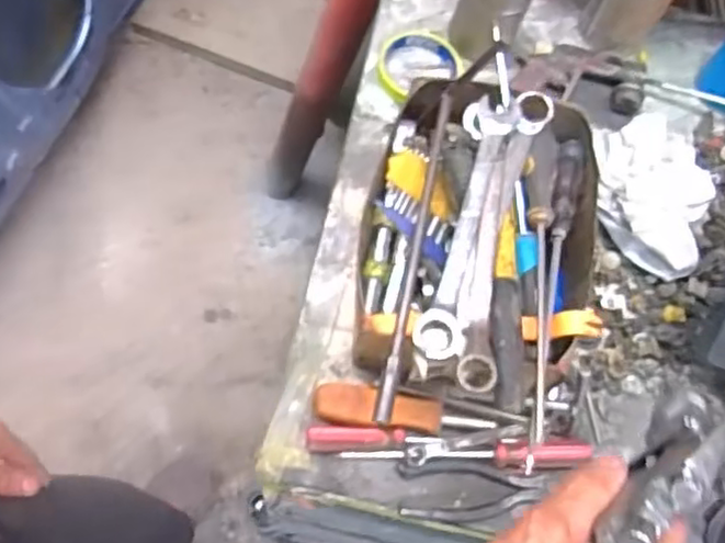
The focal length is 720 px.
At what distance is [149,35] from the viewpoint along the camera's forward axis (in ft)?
5.180

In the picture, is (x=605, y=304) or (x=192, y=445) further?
(x=192, y=445)

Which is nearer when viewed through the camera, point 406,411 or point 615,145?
point 406,411

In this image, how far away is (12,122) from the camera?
1.326 metres

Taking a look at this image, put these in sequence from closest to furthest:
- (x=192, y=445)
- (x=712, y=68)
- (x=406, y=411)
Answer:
(x=406, y=411), (x=712, y=68), (x=192, y=445)

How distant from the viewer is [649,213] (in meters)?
0.658

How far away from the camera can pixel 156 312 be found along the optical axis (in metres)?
1.412

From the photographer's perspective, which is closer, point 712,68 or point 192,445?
point 712,68

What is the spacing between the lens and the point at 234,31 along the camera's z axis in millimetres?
1585

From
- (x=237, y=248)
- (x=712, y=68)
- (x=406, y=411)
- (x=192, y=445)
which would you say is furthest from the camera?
(x=237, y=248)

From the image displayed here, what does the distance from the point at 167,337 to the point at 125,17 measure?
2.399 feet

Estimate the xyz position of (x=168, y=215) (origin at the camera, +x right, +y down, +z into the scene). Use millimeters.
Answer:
(-403, -116, 1489)

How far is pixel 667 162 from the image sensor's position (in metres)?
0.682

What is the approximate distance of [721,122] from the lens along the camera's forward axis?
2.500 ft

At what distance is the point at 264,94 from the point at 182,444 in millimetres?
762

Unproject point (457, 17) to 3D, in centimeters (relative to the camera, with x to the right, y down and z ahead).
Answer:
(9.8, -26.3, 74.5)

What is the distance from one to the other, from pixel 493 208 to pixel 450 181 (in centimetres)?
4.3

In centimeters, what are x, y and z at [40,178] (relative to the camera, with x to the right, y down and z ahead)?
(-66.1, -19.1, 146.2)

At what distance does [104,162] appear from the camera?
151.0 centimetres

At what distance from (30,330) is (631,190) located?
3.741 ft

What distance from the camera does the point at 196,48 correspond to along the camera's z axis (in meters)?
1.570

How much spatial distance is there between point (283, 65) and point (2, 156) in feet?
1.946

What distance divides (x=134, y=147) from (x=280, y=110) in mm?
325
